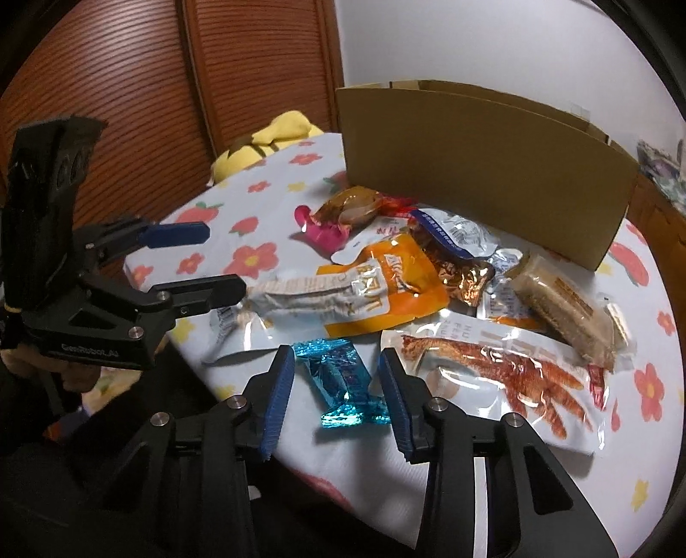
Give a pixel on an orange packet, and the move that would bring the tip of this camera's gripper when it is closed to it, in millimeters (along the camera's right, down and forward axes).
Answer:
[386, 286], offset (28, -35, 24)

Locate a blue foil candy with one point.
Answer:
(344, 381)

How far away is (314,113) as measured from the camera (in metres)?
1.074

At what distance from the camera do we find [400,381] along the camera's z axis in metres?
0.090

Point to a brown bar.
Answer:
(565,310)

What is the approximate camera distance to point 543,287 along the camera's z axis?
0.421 feet

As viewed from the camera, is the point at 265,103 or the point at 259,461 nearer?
the point at 259,461

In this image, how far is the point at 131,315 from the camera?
94 mm

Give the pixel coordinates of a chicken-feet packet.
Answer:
(505, 377)

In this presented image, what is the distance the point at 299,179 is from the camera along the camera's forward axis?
1.126 feet

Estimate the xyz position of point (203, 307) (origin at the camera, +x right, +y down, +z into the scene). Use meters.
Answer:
(-0.066, 0.012, 0.119)

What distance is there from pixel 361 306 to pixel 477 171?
16.6 cm

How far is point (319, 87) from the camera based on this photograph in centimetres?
101.8

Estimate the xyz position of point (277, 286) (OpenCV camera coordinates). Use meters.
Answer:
(-0.039, 0.001, 0.170)

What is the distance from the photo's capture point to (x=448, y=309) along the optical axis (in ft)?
0.543

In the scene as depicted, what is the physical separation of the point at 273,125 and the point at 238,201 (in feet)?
1.679

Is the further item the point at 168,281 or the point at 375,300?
the point at 168,281

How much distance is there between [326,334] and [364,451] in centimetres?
7.4

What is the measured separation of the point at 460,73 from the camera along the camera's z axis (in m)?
1.306

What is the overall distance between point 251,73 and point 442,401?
109.6 centimetres

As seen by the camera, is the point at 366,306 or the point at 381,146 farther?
the point at 381,146
